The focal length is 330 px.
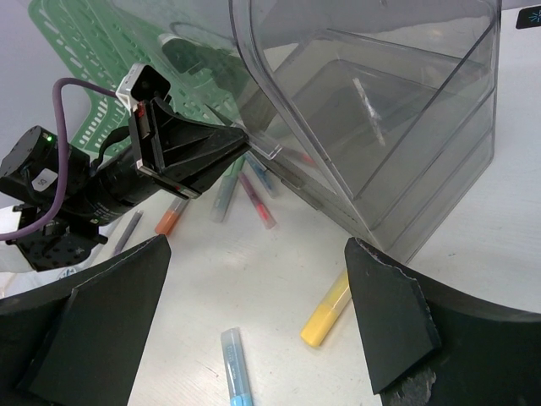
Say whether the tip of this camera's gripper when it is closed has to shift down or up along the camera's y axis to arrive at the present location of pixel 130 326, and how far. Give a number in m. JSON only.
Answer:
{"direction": "down", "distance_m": 0.023}

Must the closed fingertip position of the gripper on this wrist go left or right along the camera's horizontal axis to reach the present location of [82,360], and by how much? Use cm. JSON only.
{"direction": "left", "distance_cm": 4.1}

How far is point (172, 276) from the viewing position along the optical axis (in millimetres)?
502

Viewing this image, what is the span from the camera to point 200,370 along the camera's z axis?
15.99 inches

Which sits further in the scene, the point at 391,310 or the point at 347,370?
the point at 347,370

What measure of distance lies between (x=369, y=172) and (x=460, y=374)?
17.3 centimetres

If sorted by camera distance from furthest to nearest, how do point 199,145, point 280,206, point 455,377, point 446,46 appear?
point 280,206, point 199,145, point 446,46, point 455,377

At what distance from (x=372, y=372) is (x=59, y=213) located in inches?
13.81

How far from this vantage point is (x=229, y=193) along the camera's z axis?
512 millimetres

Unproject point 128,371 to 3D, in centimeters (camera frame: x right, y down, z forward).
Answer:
(-4.8, 5.5, 11.0)

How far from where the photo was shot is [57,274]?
2.166 ft

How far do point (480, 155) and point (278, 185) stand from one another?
25.1 cm

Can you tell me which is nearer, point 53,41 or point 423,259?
point 423,259

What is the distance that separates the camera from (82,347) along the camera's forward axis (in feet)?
0.271

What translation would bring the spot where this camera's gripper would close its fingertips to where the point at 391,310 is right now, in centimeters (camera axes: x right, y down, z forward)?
(4.1, 1.3, -5.4)

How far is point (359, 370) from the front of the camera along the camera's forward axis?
1.045ft

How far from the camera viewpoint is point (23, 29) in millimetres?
823

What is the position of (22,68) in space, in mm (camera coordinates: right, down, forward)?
(-631, -355, 831)

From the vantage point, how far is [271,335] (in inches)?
14.97

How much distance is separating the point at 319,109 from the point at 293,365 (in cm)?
28.4

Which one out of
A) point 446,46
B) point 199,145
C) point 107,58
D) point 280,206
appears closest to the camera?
point 446,46

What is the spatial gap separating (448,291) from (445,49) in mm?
173

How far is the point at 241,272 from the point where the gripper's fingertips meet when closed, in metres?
0.301

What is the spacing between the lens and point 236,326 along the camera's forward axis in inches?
16.08

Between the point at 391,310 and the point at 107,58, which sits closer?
the point at 391,310

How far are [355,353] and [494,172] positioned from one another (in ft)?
0.765

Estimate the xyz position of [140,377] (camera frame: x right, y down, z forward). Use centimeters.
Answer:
(-17.7, 23.1, 44.7)
